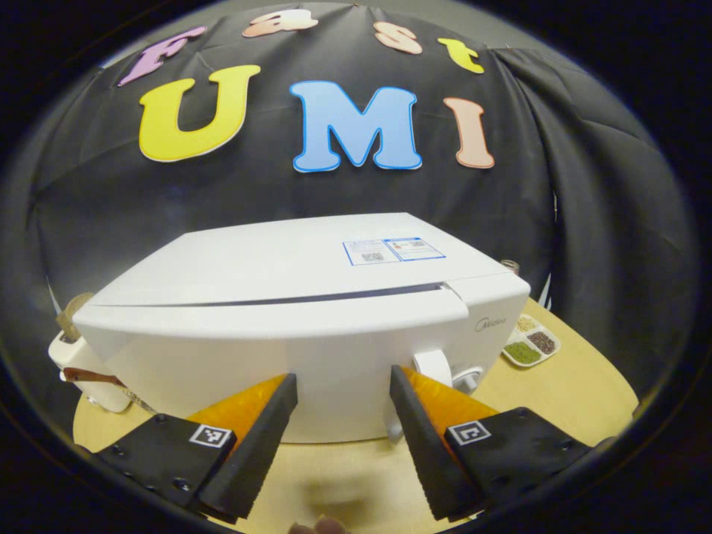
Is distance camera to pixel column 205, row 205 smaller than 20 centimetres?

No

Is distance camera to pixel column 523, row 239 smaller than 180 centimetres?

Yes

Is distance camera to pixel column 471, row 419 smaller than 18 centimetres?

Yes

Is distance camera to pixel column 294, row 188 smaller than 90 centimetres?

Yes

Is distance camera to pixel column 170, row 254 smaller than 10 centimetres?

No

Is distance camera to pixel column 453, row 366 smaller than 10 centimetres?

No

